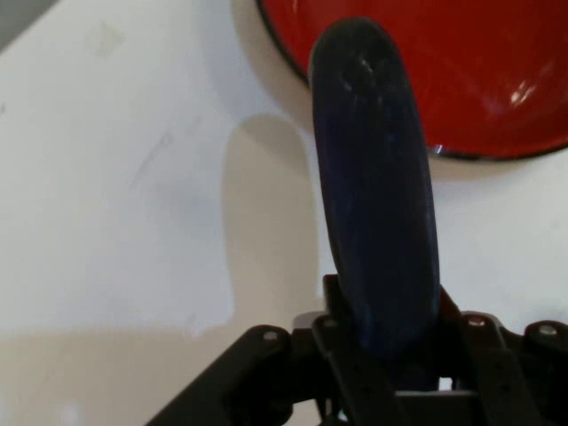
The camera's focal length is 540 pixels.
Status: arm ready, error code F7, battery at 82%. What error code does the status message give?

Error code F7

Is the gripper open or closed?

The gripper is closed around a long dark object.

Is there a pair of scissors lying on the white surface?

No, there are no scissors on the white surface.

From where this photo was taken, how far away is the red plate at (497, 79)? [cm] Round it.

Its depth is about 33 cm.

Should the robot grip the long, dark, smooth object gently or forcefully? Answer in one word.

Gently

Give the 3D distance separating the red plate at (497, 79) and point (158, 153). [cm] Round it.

It's about 21 cm.

